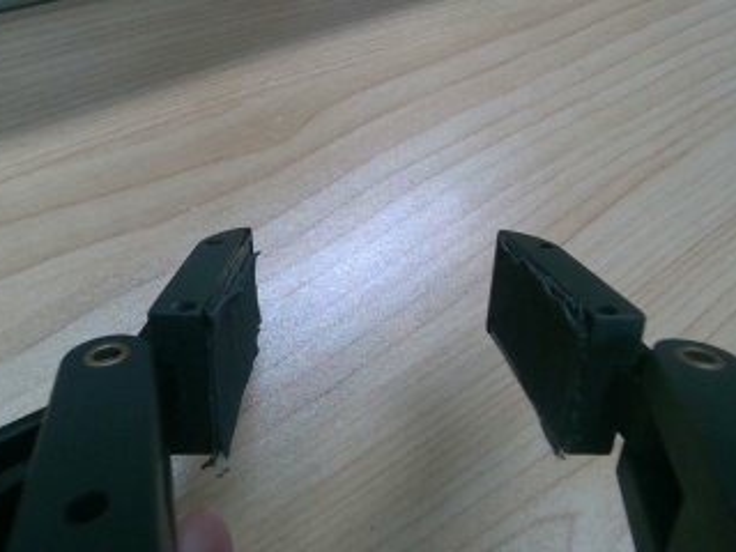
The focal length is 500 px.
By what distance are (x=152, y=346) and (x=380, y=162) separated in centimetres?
9.7

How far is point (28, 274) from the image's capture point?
111mm

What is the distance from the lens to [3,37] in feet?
0.447

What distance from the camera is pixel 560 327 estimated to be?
8.2 centimetres

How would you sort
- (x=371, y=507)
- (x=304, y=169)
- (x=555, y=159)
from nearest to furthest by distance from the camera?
1. (x=371, y=507)
2. (x=304, y=169)
3. (x=555, y=159)

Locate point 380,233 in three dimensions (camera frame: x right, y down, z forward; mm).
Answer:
(3, -12, 140)

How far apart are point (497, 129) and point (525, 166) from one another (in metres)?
0.016

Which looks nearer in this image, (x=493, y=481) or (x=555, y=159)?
(x=493, y=481)

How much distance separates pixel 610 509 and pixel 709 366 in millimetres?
68

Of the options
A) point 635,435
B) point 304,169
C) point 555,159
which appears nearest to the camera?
point 635,435

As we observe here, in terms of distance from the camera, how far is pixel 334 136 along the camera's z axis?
0.150 meters

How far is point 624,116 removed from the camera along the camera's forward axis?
187 mm

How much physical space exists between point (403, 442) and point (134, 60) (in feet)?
0.432

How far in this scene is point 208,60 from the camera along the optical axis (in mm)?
151

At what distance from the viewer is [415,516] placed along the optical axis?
110 mm

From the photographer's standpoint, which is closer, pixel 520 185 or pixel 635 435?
pixel 635 435

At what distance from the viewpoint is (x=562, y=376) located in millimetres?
82

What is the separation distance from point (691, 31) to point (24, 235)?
266 millimetres

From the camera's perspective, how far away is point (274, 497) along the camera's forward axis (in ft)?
0.344

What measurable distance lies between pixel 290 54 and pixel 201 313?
4.64 inches

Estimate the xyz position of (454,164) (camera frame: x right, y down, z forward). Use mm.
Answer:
(27, -35, 157)

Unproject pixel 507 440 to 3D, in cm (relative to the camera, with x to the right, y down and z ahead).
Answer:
(3.4, 4.0, 12.3)
